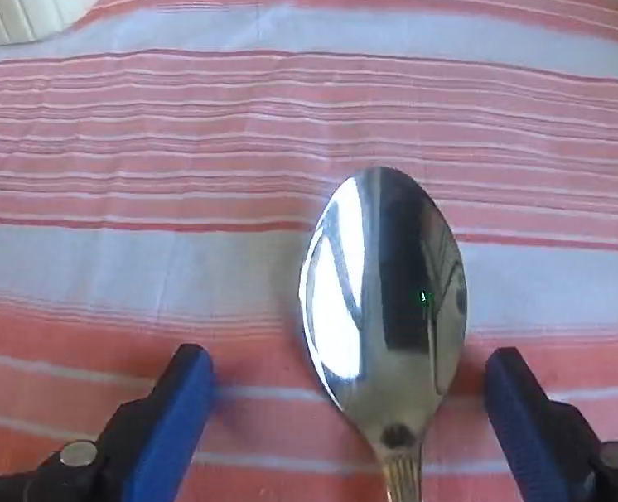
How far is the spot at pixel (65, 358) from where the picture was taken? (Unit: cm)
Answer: Estimated at 12.6 centimeters.
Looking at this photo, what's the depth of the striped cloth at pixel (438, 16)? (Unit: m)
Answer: Maybe 0.195 meters.
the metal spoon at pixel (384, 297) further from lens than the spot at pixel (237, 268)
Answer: nope
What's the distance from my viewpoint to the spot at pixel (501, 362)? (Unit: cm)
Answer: The spot at pixel (501, 362) sits about 10.4 centimeters away.
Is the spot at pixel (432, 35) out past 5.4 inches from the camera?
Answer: yep
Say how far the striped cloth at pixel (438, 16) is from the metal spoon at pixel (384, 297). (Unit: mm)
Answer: Straight line: 140 millimeters.
